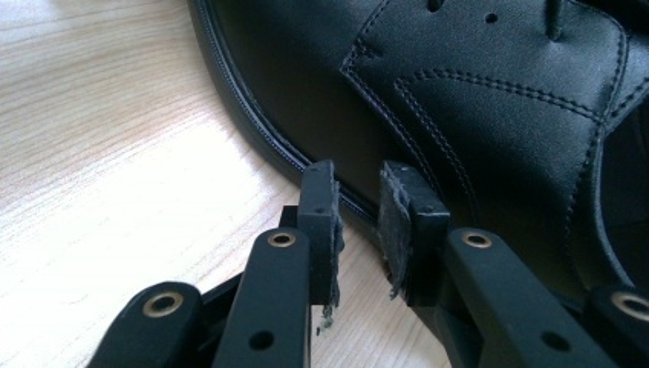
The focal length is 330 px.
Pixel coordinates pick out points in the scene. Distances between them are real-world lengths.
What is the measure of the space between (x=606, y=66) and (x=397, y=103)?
0.05 metres

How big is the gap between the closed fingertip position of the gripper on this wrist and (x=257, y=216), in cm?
4.7

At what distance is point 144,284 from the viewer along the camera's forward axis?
0.12 meters

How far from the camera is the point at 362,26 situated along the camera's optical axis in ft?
0.30

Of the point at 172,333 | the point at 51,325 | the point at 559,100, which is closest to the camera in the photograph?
the point at 172,333

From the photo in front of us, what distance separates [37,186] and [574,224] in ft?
0.54

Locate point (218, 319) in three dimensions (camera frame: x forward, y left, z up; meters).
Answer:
(0.068, 0.022, -0.028)

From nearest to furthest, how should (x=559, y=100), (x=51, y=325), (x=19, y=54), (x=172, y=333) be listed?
(x=172, y=333)
(x=559, y=100)
(x=51, y=325)
(x=19, y=54)

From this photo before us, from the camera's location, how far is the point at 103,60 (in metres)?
0.14

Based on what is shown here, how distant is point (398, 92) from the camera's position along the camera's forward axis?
3.55 inches

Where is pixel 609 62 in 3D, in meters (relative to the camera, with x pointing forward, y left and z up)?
(0.078, -0.068, 0.029)

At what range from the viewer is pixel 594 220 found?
0.08m

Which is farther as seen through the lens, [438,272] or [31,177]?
[31,177]

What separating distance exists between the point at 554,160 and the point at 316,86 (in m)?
0.07

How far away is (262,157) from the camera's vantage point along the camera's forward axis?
0.15m

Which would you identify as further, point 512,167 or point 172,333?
point 512,167

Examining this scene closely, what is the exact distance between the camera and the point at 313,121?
0.11 meters

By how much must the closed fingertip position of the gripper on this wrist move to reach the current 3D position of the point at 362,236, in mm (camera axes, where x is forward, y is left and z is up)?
(40, -7, -22)

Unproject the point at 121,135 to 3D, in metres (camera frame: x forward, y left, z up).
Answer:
(0.129, 0.080, 0.019)

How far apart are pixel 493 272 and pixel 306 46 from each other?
0.250ft

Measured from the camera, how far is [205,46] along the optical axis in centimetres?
13.7

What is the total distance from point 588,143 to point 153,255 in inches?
5.31

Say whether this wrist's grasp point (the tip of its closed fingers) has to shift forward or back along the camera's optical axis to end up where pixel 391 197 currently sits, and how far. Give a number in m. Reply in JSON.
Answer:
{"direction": "back", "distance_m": 0.022}

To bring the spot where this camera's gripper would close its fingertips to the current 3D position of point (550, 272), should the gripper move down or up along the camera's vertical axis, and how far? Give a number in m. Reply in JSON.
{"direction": "down", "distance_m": 0.022}

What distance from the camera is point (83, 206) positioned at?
0.381ft

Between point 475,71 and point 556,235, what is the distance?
4.6 cm
